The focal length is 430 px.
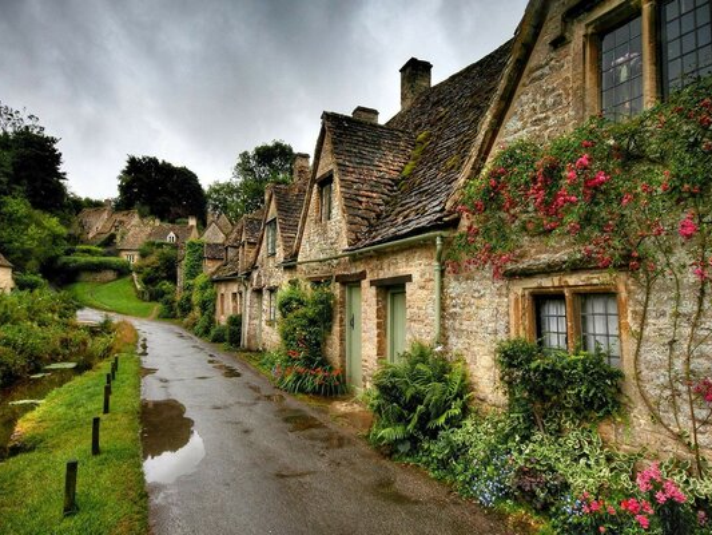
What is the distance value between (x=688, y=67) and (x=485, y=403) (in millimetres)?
5133

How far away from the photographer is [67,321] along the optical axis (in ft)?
70.6

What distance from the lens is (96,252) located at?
58.0 metres

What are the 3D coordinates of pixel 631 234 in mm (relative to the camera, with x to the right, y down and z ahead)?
(3149, -375, 4814)

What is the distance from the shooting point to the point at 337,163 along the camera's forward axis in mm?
12057

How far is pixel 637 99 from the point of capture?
5.23 metres

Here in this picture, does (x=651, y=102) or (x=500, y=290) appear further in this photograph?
(x=500, y=290)

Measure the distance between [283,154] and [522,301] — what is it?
184ft

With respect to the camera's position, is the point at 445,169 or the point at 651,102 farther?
the point at 445,169

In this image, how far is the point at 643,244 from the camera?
15.4 feet

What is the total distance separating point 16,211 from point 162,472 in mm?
54899

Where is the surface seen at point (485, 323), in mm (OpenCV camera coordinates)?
(2081, 888, 6813)

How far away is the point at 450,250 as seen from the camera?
7593 millimetres

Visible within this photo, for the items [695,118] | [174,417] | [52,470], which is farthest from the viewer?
[174,417]

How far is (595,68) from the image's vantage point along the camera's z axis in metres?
5.76

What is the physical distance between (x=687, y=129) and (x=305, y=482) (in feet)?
20.9

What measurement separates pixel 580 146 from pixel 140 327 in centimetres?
3328

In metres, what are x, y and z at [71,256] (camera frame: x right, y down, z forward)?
(-35.29, -1.42, 54.20)

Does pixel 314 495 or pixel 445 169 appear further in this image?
pixel 445 169

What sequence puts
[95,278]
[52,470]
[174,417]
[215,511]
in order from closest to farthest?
1. [215,511]
2. [52,470]
3. [174,417]
4. [95,278]

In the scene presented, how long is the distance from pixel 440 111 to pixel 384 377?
9.28 metres

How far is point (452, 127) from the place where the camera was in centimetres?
1159

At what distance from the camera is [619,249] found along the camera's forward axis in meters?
4.85
